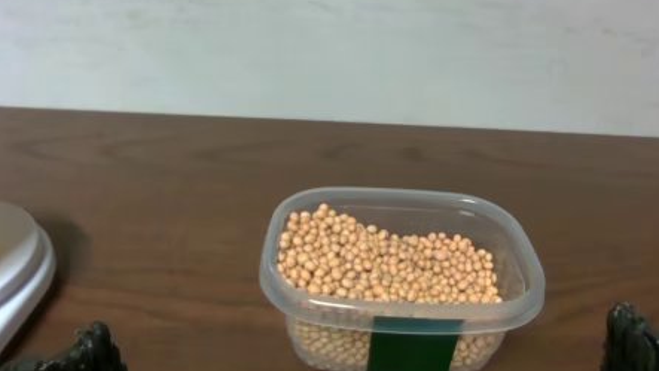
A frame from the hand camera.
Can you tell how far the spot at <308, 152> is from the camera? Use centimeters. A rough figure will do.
55 centimetres
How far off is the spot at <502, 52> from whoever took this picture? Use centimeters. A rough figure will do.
58 centimetres
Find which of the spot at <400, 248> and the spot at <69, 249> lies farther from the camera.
the spot at <69, 249>
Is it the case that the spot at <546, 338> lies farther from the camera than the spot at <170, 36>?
no
